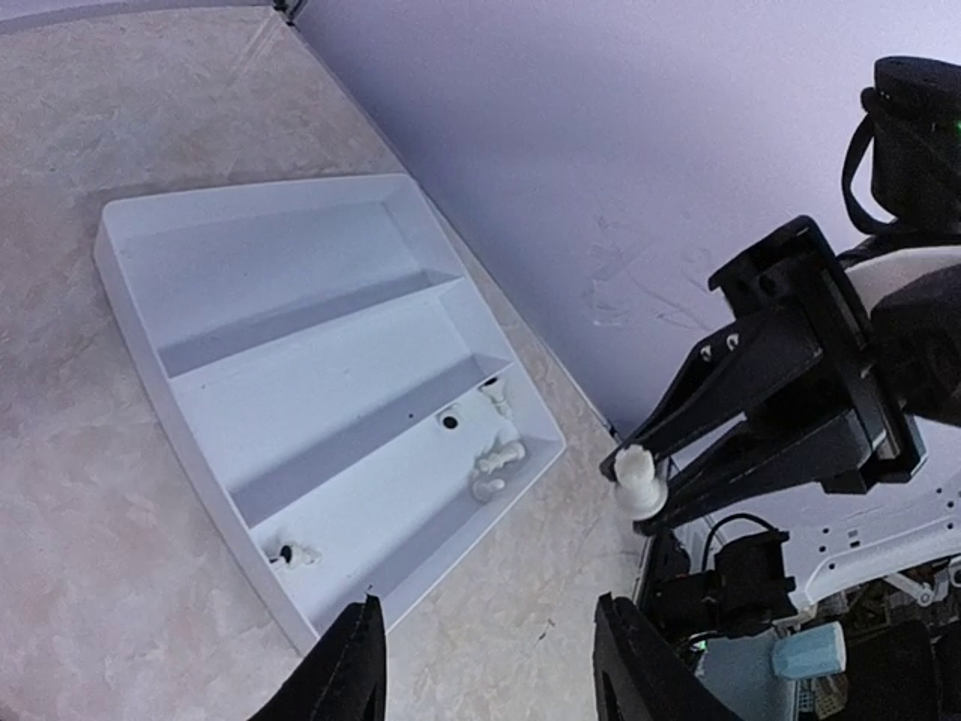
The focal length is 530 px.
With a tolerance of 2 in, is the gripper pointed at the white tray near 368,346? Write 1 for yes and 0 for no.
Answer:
0
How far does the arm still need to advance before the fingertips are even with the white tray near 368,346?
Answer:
The white tray near 368,346 lies ahead of the gripper tips, along the gripper axis, by 27 cm.
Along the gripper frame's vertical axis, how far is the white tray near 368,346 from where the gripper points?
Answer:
In the end effector's frame, the vertical correction needed to align with the white tray near 368,346 is 6 cm down.
